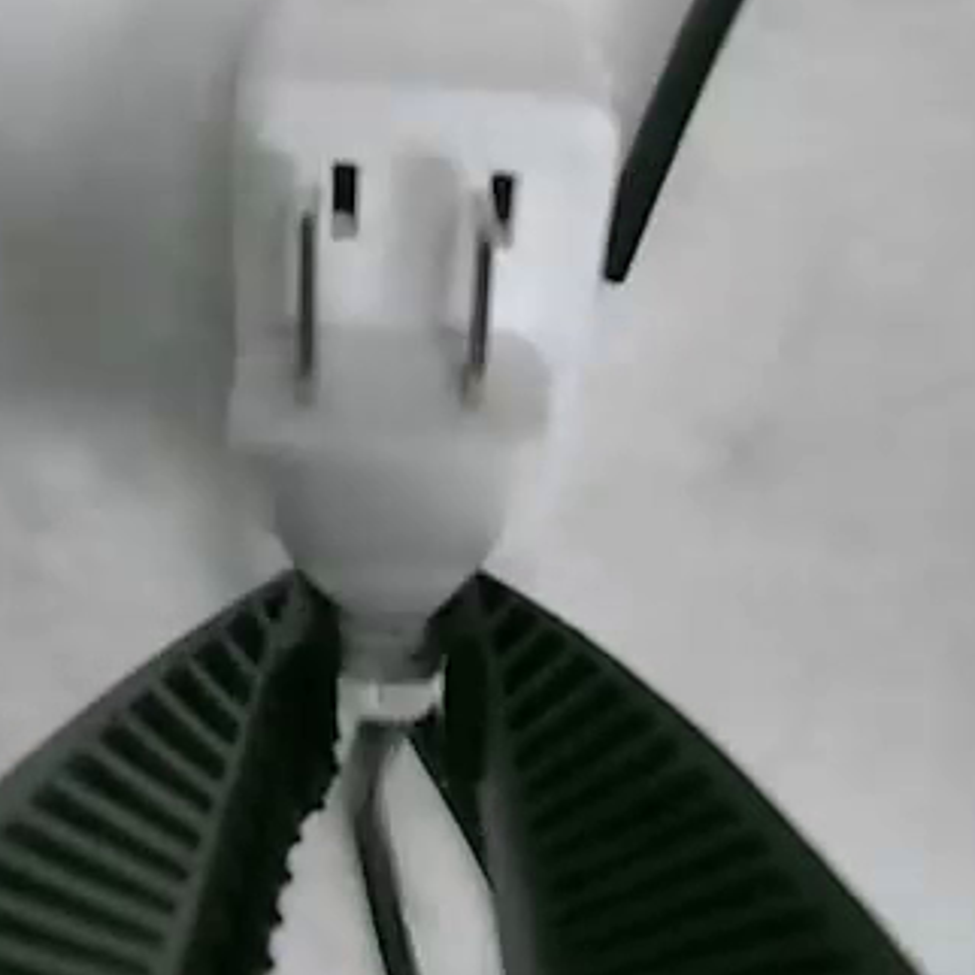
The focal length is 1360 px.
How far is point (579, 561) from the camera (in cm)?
16.9
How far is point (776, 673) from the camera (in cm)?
18.0
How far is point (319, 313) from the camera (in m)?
0.12
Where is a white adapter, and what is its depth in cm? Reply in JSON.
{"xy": [428, 137], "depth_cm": 11.6}
